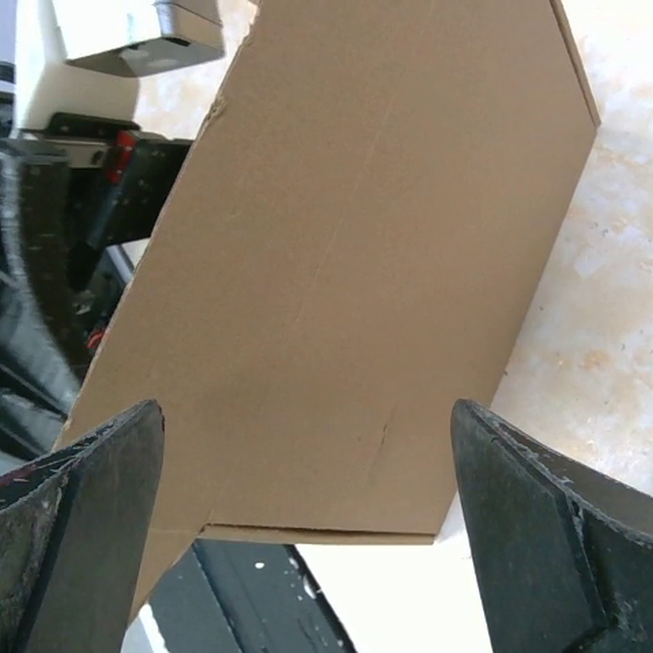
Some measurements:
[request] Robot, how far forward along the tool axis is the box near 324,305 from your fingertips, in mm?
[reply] 56 mm.
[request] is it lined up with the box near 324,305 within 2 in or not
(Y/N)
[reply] Y.
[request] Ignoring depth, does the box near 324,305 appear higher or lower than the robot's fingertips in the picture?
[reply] Higher.
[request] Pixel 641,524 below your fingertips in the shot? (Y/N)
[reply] Y.
